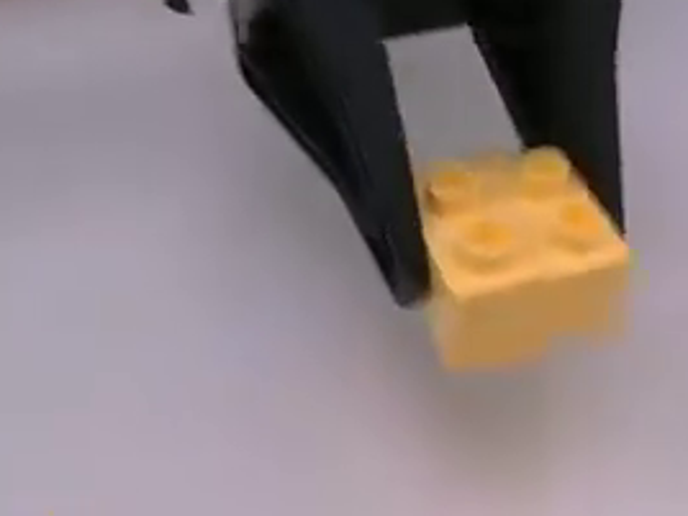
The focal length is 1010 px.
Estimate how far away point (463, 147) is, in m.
0.296
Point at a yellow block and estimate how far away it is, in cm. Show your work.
Position in the image: (527, 255)
Edge pixels: (433, 269), (623, 242)
Span in pixels = √((623 - 433)² + (269 - 242)²) = 192 px
Actual span ≈ 3.3 cm
Depth = focal length · actual span / span in pixels = 1010 · 3.3 / 192 = 17.4 cm
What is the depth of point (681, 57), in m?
0.323
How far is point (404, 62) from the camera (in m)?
0.328
